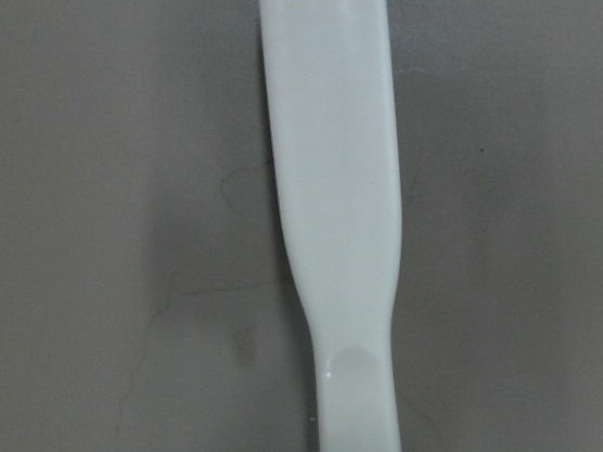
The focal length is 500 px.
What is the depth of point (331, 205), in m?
0.165
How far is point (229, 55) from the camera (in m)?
0.205
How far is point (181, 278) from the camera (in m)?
0.207
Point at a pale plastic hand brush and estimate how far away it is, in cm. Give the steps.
Location: (326, 50)
Edges: (280, 205), (399, 195)
Span in the image = sqrt((399 - 280)**2 + (205 - 195)**2) = 119 px
Real span ~ 4.0 cm
Depth = focal length * real span / span in the image = 500 * 4.0 / 119 = 16.8 cm
